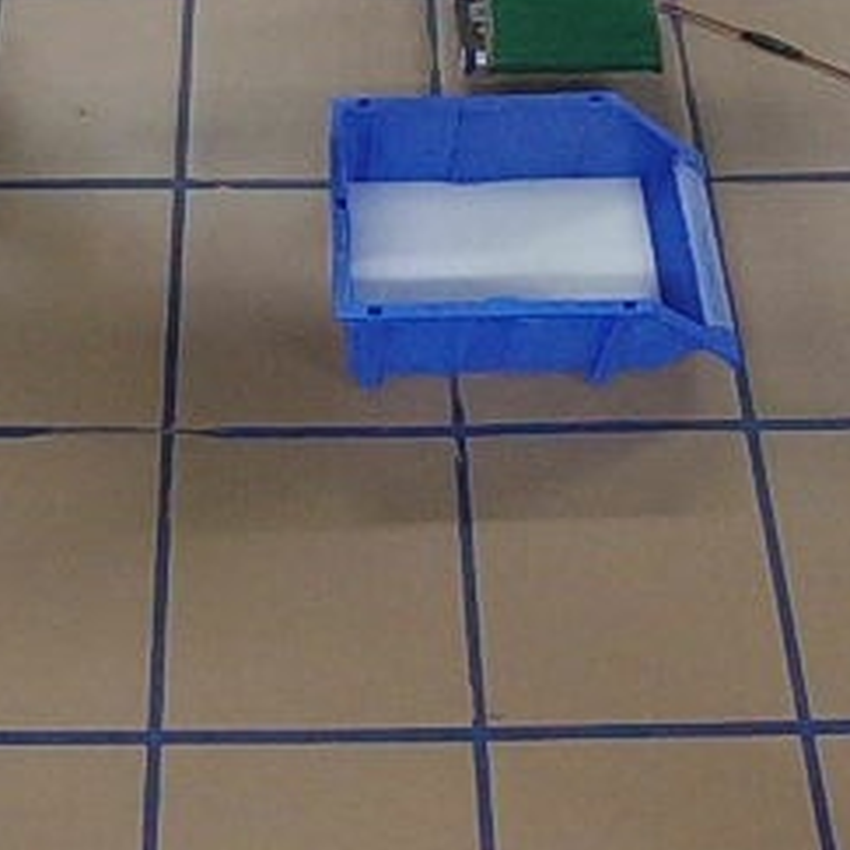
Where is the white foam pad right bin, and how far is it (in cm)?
(442, 239), 111.6 cm
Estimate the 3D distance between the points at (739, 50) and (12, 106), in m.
0.701
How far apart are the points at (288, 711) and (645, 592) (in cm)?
28.8
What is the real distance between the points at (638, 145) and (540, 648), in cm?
42.6
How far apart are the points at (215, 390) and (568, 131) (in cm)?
36.8
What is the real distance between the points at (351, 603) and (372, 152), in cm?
37.5
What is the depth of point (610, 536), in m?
1.014
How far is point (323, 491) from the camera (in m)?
1.034
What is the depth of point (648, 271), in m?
1.091
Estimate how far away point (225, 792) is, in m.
0.928
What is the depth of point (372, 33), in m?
1.265
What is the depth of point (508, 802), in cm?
91.9
